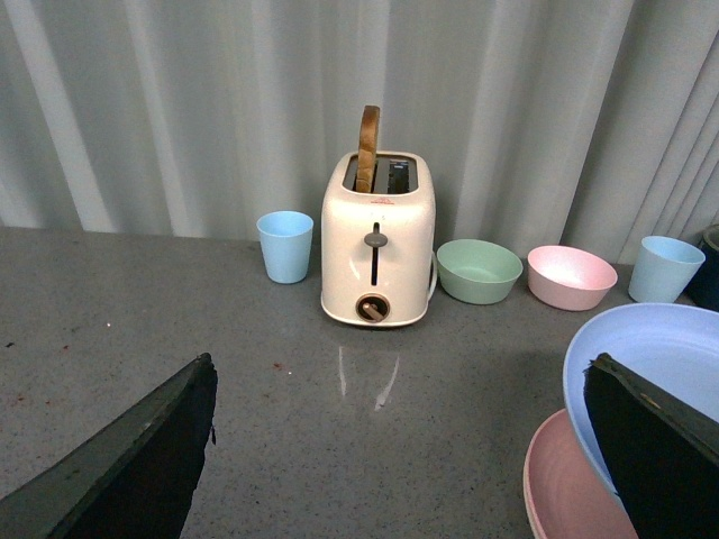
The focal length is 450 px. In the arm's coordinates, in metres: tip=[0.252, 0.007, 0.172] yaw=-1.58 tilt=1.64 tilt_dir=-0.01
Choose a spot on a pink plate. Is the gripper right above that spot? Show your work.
Pink plate: at (567, 484)
Spot straight below the gripper: below the image
Error right in the image ≈ 0.175 m
Error up in the image ≈ 0.178 m
Image right, in the arm's axes = (cos(yaw), sin(yaw)) = (cos(-1.58), sin(-1.58)) = (-0.009, -1.000)
Image up, in the arm's axes = (-sin(yaw), cos(yaw)) = (1.000, -0.009)
Move = error right × image right + error up × image up = 0.175 × (-0.009, -1.000) + 0.178 × (1.000, -0.009) = (0.176, -0.177) m
New position = tip + move = (0.252, 0.007) + (0.176, -0.177) = (0.428, -0.170) m
Distance to move = √(0.176² + (-0.177)²) = 0.250 m
Lined up (within 0.02 m)? 0.250 ≥ 0.02, so no
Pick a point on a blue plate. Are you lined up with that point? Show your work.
Blue plate: at (663, 359)
Spot straight below the gripper: below the image
Error right in the image ≈ 0.237 m
Error up in the image ≈ 0.205 m
Image right, in the arm's axes = (cos(yaw), sin(yaw)) = (cos(-1.58), sin(-1.58)) = (-0.009, -1.000)
Image up, in the arm's axes = (-sin(yaw), cos(yaw)) = (1.000, -0.009)
Move = error right × image right + error up × image up = 0.237 × (-0.009, -1.000) + 0.205 × (1.000, -0.009) = (0.203, -0.239) m
New position = tip + move = (0.252, 0.007) + (0.203, -0.239) = (0.455, -0.232) m
Distance to move = √(0.203² + (-0.239)²) = 0.314 m
Lined up (within 0.02 m)? 0.314 ≥ 0.02, so no
